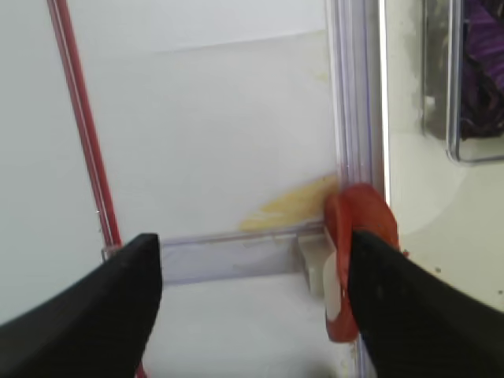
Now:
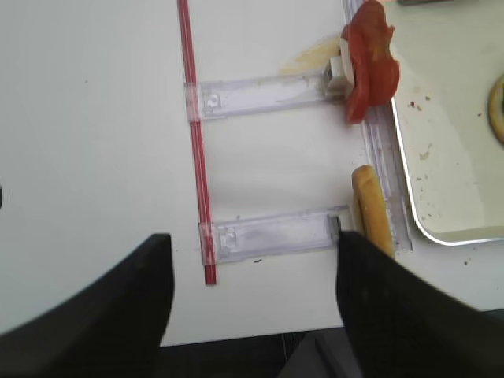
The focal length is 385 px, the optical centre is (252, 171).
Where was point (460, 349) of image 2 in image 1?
on the gripper
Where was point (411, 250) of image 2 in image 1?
out of view
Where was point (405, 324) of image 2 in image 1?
on the gripper
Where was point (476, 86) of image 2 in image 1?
out of view
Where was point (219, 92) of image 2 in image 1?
hidden
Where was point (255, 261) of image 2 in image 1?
out of view
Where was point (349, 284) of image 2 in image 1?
on the gripper
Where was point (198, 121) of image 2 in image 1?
hidden
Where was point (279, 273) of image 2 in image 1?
out of view
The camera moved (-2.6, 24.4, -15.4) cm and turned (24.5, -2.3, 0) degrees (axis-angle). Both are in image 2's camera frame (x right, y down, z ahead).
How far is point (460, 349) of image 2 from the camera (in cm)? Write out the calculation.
Same point in image 1: it moves with the camera, so can't triangulate
Depth ≈ 5.8 cm
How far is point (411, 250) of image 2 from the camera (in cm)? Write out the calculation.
Same point in image 1: out of view, so can't triangulate
Depth ≈ 34.9 cm
